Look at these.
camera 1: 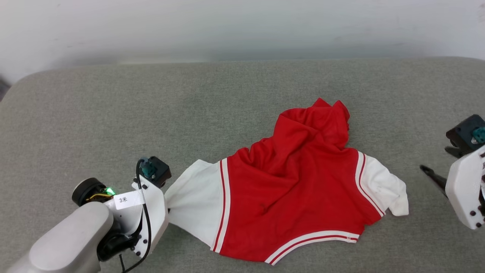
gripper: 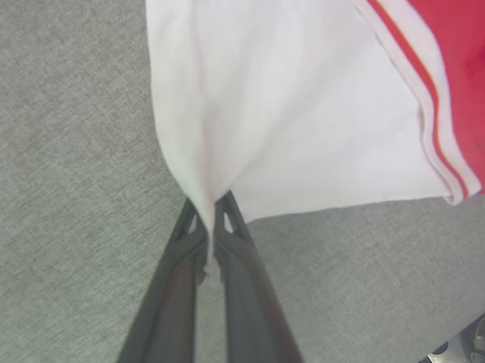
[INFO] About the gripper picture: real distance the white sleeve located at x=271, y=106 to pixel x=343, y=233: 68 mm
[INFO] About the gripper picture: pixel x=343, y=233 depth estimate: 141 mm
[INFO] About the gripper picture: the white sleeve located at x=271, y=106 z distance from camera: 126 mm
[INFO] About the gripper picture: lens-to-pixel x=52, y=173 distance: 123 mm
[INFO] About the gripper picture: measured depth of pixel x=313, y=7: 124 mm
